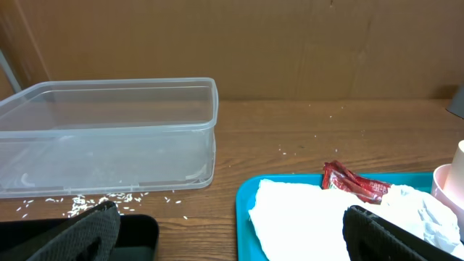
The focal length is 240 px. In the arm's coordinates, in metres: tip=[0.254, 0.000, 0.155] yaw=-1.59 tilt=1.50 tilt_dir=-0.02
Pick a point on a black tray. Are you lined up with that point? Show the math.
Black tray: pixel (139, 229)
Spot straight below the gripper: below the image
Offset right in the image ≈ -0.096 m
Offset up in the image ≈ 0.096 m
Image right, in the arm's axes = (cos(yaw), sin(yaw)) = (cos(-1.59), sin(-1.59)) = (-0.019, -1.000)
Image up, in the arm's axes = (-sin(yaw), cos(yaw)) = (1.000, -0.019)
Move = offset right × image right + offset up × image up = -0.096 × (-0.019, -1.000) + 0.096 × (1.000, -0.019) = (0.098, 0.094) m
Target = tip + move = (0.254, 0.000) + (0.098, 0.094) = (0.352, 0.094) m
Distance to move = √(0.098² + 0.094²) = 0.136 m
Lined up (within 0.02 m)? 0.136 ≥ 0.02, so no
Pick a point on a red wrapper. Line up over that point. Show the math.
Red wrapper: pixel (342, 180)
Spot straight below the gripper: below the image
Offset right in the image ≈ 0.150 m
Offset up in the image ≈ 0.175 m
Image right, in the arm's axes = (cos(yaw), sin(yaw)) = (cos(-1.59), sin(-1.59)) = (-0.019, -1.000)
Image up, in the arm's axes = (-sin(yaw), cos(yaw)) = (1.000, -0.019)
Move = offset right × image right + offset up × image up = 0.150 × (-0.019, -1.000) + 0.175 × (1.000, -0.019) = (0.172, -0.153) m
Target = tip + move = (0.254, 0.000) + (0.172, -0.153) = (0.426, -0.153) m
Distance to move = √(0.172² + (-0.153)²) = 0.230 m
Already lined up (within 0.02 m)? 0.230 ≥ 0.02, so no
